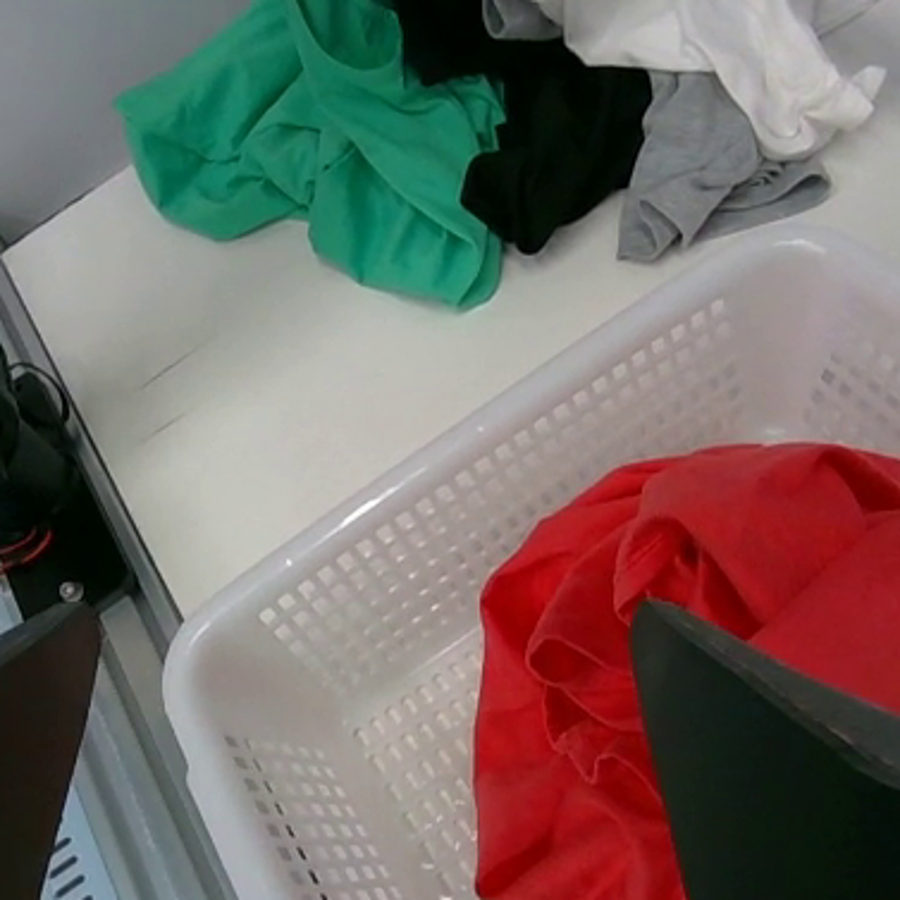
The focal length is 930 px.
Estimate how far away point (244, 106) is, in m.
0.653
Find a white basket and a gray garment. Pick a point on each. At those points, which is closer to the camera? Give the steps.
White basket: at (321, 691), depth ≈ 44.7 cm
Gray garment: at (703, 182), depth ≈ 51.0 cm
Compare the depths: 44.7 < 51.0
Closer: white basket
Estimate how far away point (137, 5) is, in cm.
70.6
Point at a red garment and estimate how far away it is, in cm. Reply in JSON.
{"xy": [808, 547], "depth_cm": 29.2}
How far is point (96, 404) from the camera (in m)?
0.620
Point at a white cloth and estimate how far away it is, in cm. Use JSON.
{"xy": [664, 3], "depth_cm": 52.6}
